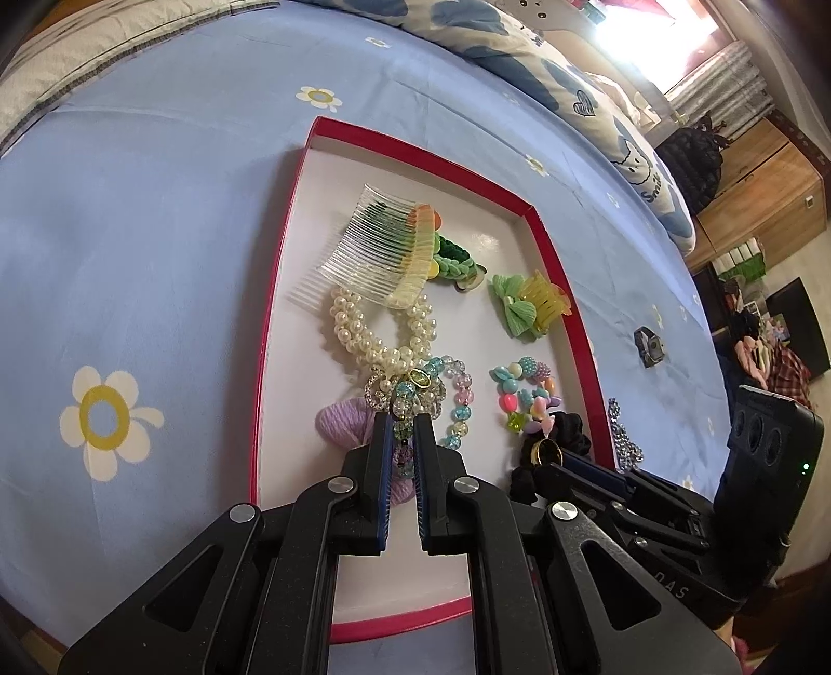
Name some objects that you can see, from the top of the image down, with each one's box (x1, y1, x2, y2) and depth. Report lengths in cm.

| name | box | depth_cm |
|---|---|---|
| clear plastic hair comb | [318, 185, 435, 309] | 17.1 |
| green braided hair clip | [428, 233, 487, 291] | 19.4 |
| yellow hair claw clip | [518, 271, 571, 337] | 20.4 |
| pearl hair tie | [330, 287, 436, 380] | 14.4 |

